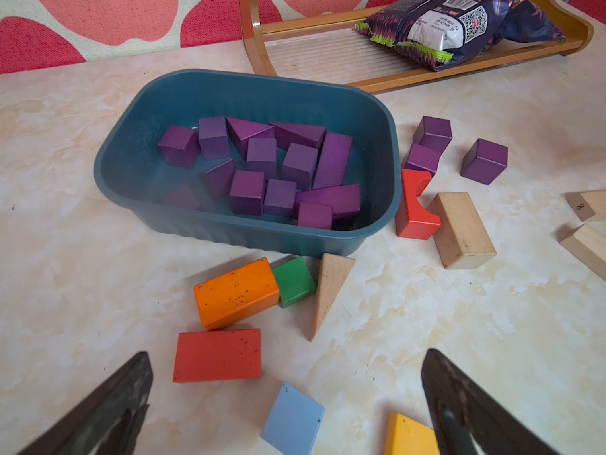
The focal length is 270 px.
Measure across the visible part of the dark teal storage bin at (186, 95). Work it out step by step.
Real size ≈ 24.3 cm
Opposite edges: (104, 142), (401, 180)
Size in the image = √((401 - 104)² + (180 - 142)²) = 299 px
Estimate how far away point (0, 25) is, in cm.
37.3
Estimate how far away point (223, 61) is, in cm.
40.4
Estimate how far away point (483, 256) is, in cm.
22.0
